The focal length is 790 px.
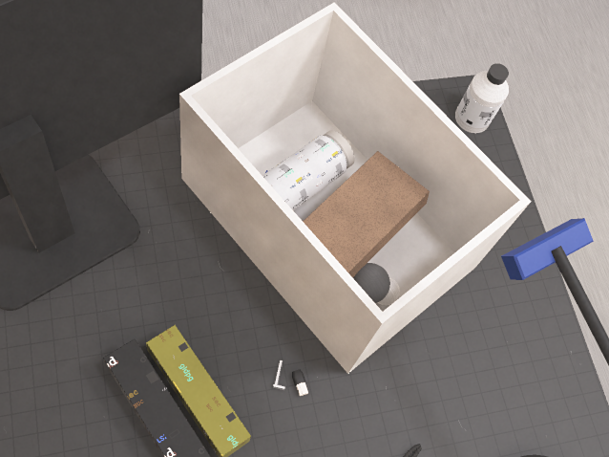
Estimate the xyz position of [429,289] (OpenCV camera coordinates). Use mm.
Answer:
(152, 74, 960)

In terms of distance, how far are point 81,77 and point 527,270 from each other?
52.5 centimetres

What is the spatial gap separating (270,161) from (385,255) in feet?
0.749

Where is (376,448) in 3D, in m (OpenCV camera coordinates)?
(0.096, 0.294, 1.055)

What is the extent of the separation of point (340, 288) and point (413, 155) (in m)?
0.282

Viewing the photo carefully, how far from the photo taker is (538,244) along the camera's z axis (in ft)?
2.468

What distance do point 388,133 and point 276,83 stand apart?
17.7 cm

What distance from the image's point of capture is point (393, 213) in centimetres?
107.5

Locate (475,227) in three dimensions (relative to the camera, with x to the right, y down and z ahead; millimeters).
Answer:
(240, -2, 1104)

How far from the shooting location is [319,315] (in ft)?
3.450

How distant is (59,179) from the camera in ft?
3.781

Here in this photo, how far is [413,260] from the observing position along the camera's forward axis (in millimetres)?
1177

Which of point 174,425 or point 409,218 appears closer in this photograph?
point 174,425

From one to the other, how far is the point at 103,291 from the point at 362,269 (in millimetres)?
359

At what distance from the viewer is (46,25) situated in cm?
78.8

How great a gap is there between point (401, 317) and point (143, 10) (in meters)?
0.478

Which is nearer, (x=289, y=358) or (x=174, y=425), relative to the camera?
(x=174, y=425)

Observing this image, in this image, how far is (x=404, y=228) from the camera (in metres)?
1.198

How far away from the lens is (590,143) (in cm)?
211.6

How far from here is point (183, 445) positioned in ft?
3.239
